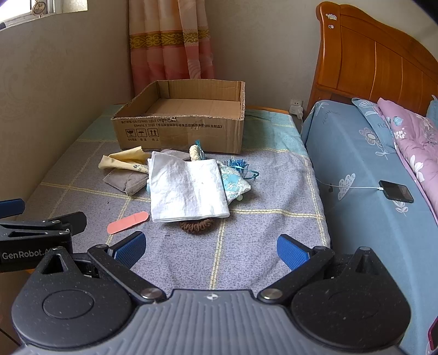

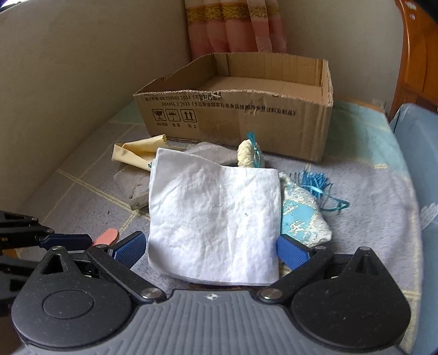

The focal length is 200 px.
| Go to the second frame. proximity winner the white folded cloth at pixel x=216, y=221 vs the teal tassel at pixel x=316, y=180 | The white folded cloth |
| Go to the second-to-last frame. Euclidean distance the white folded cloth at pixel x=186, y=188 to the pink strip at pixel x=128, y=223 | 99 mm |
